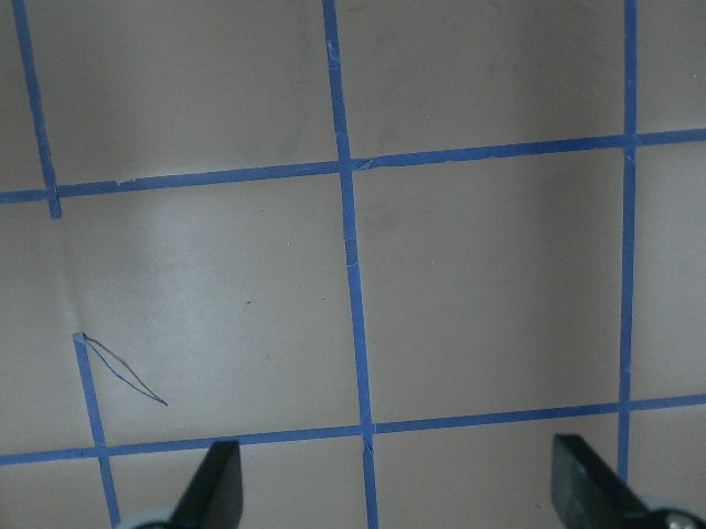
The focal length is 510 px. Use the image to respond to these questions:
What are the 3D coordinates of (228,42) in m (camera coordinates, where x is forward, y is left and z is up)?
(0.409, 0.101, 0.177)

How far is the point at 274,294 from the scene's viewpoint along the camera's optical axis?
44.9 centimetres

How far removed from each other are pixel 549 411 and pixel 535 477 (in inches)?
2.70

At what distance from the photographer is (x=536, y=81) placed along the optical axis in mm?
417

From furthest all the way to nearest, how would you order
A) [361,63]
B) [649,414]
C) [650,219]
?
[649,414] → [650,219] → [361,63]

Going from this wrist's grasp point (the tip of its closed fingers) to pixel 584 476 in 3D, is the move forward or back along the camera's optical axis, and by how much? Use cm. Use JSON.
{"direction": "back", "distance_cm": 3.6}

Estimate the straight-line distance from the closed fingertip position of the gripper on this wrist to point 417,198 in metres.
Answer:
0.300

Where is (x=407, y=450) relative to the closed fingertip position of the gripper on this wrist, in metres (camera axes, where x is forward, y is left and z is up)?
(0.320, -0.037, -0.116)

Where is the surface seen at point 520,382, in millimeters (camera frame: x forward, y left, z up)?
(468, -150, -108)

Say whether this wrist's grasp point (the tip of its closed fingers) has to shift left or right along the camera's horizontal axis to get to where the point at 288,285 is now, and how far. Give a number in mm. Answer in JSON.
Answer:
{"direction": "left", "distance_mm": 70}

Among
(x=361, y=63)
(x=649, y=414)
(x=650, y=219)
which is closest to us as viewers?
(x=361, y=63)

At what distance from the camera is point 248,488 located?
48.6 centimetres

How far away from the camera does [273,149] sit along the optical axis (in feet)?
1.396

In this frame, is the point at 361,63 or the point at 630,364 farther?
the point at 630,364

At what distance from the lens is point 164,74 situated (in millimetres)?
413

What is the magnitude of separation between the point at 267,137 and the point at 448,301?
0.686 ft

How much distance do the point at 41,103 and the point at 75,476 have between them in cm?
33.8

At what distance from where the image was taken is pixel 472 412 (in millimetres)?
473

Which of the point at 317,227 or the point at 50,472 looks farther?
the point at 50,472

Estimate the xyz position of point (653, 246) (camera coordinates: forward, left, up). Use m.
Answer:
(0.445, -0.259, 0.016)

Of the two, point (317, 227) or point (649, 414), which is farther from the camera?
point (649, 414)

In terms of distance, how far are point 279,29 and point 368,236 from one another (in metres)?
0.181

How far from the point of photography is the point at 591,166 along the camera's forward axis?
1.416ft

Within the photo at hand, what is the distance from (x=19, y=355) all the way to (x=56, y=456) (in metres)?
0.102

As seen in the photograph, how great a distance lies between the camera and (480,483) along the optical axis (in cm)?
48.8

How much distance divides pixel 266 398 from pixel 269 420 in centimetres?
2.2

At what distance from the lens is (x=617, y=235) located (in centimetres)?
44.3
